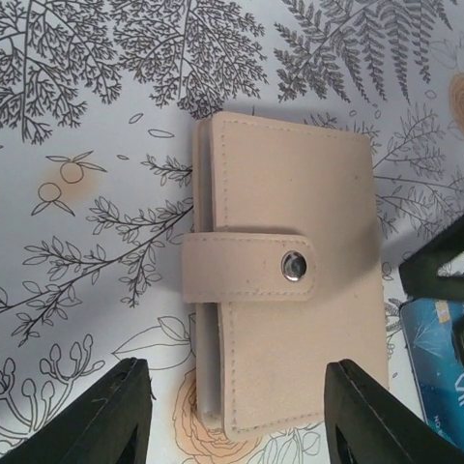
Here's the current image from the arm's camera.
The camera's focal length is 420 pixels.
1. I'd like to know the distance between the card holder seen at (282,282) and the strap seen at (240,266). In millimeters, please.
15 mm
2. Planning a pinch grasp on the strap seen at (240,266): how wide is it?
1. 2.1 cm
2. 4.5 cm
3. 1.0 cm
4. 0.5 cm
1
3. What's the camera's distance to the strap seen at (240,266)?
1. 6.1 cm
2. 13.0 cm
2
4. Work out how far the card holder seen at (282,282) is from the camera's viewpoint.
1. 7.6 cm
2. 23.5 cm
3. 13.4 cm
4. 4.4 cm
3
